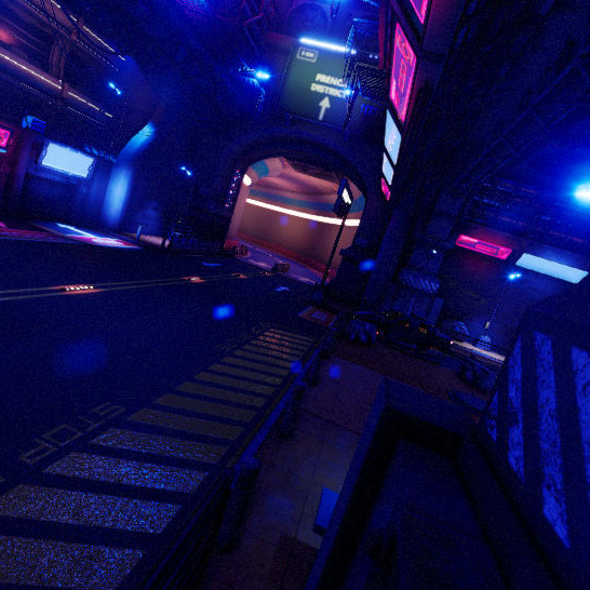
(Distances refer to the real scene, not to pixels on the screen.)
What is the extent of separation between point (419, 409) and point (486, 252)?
27.7 m

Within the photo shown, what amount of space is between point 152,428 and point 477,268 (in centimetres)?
2697

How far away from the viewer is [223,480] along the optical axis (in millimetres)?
3289

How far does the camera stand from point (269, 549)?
4.24 meters

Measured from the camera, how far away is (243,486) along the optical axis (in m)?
3.92

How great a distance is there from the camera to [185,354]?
30.3 ft

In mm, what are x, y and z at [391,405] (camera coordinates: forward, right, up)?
(2452, 687, -782)

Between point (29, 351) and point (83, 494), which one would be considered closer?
point (83, 494)

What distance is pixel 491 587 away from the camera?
4.37ft

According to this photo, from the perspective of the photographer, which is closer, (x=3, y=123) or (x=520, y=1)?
(x=520, y=1)

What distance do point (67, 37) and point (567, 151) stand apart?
3247 cm

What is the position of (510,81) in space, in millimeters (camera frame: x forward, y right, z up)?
(10954, 7094, 7024)

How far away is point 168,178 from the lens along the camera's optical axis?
28865mm

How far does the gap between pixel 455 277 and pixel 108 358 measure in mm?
25819

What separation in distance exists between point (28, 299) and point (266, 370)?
667 cm

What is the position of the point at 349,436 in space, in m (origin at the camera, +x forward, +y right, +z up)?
(7.41, 1.17, -2.99)

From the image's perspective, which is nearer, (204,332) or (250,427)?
(250,427)

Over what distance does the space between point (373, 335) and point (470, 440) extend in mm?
14177

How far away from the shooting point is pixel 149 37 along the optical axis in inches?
716

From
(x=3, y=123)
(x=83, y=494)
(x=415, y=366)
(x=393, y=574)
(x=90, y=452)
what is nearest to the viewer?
(x=393, y=574)

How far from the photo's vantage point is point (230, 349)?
10620mm

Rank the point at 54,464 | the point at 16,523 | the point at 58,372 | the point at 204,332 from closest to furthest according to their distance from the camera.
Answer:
the point at 16,523 → the point at 54,464 → the point at 58,372 → the point at 204,332

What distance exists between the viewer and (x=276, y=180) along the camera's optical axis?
2339 inches
